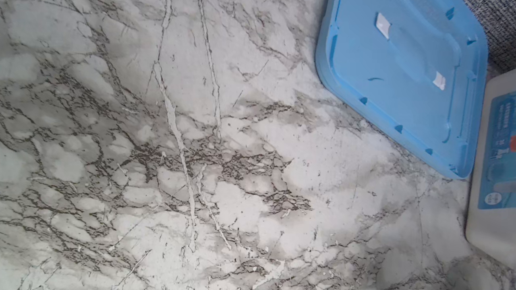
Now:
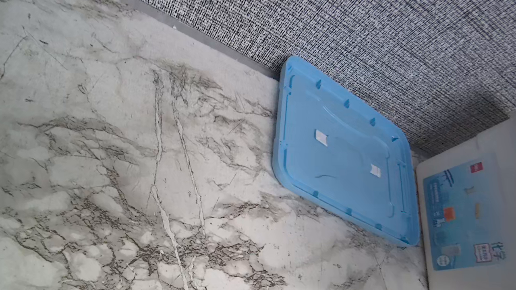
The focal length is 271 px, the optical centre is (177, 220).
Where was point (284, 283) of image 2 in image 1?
[308, 207]
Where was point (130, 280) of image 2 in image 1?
[122, 186]
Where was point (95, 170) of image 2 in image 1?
[75, 28]
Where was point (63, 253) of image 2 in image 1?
[31, 141]
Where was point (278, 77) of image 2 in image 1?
out of view
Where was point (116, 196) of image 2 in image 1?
[105, 71]
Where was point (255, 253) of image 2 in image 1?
[279, 168]
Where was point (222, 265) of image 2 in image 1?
[238, 179]
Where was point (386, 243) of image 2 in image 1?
[432, 173]
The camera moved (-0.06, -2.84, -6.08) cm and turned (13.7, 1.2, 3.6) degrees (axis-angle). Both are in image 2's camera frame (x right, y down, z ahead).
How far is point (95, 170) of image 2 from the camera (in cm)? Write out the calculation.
Same point in image 1: (75, 28)
Lens distortion: small, but non-square pixels can throw off triangulation
Estimated depth ≈ 29.3 cm
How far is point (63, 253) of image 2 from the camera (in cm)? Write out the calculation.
Same point in image 1: (31, 141)
Lens distortion: small, but non-square pixels can throw off triangulation
Estimated depth ≈ 26.0 cm
